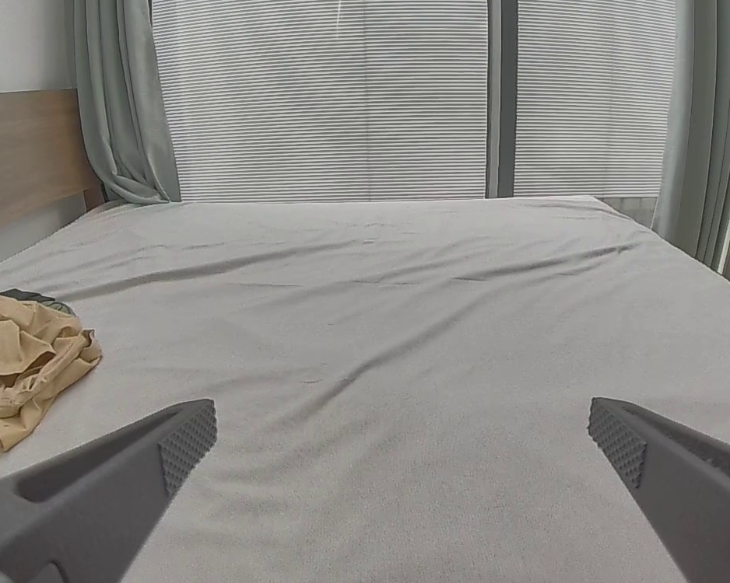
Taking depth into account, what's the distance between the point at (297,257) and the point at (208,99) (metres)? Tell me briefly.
Estimated: 0.94 metres.
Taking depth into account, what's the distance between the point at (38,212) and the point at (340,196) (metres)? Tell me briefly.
Estimated: 1.16 metres.
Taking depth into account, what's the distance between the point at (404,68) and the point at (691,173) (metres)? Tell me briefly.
Estimated: 1.22 metres.
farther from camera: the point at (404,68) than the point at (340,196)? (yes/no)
no
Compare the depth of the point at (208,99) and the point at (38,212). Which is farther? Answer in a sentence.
I think the point at (208,99).
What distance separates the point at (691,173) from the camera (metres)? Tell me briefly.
Approximately 1.22 metres.
